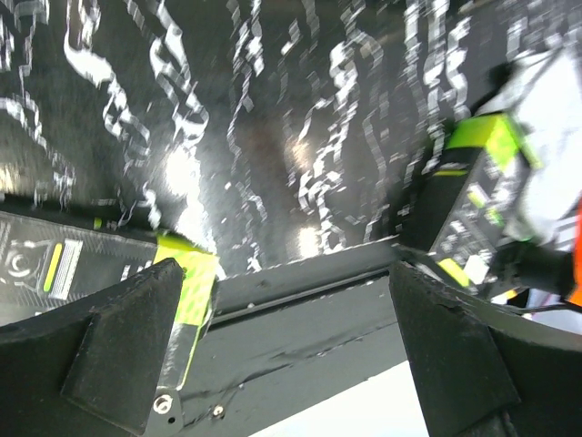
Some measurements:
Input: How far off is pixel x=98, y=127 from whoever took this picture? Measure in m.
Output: About 0.251 m from the camera.
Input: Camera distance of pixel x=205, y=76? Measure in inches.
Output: Looks like 11.1 in.
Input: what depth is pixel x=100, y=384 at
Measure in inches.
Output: Looks like 3.3 in.
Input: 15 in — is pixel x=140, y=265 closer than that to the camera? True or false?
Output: true
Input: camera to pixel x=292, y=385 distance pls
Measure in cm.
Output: Somewhere near 36.0 cm.
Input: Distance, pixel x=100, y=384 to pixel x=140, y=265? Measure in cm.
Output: Straight line: 15.3 cm.
